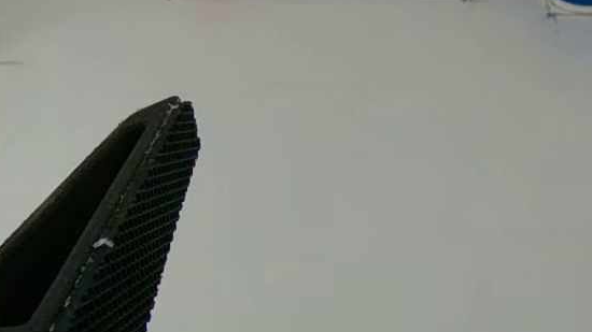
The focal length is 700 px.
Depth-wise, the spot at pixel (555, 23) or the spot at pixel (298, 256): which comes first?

spot at pixel (298, 256)

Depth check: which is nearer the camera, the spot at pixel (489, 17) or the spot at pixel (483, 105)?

spot at pixel (483, 105)

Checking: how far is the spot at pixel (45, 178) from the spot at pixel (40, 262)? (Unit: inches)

14

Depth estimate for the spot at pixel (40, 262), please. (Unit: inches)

4

